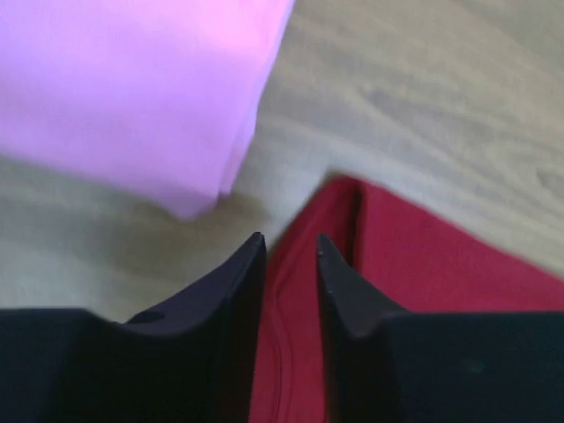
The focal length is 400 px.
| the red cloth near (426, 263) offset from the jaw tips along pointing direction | 2.3 centimeters |
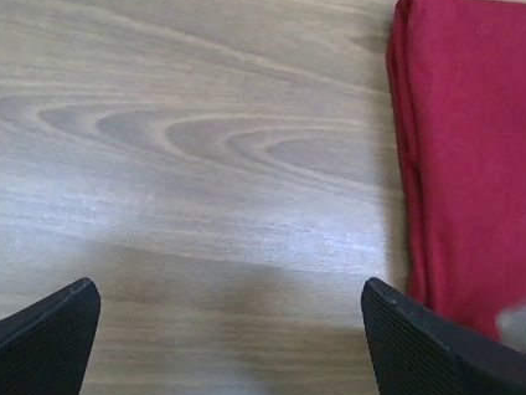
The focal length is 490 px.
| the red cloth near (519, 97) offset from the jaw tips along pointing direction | 17.5 centimeters |
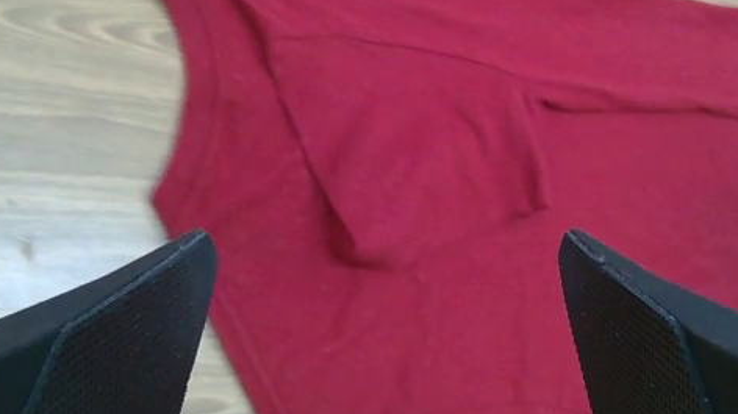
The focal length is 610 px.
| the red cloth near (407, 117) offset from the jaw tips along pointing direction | 21.0 centimeters |
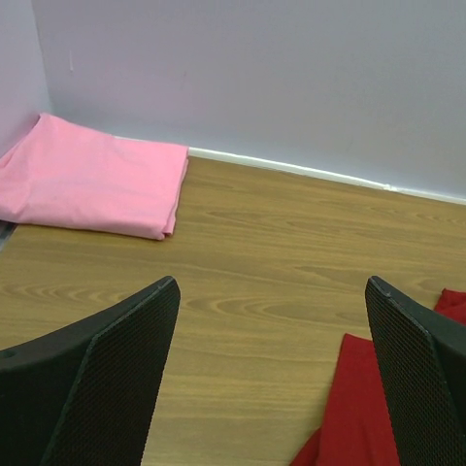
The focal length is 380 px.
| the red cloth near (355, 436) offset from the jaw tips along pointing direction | 0.9 centimeters |
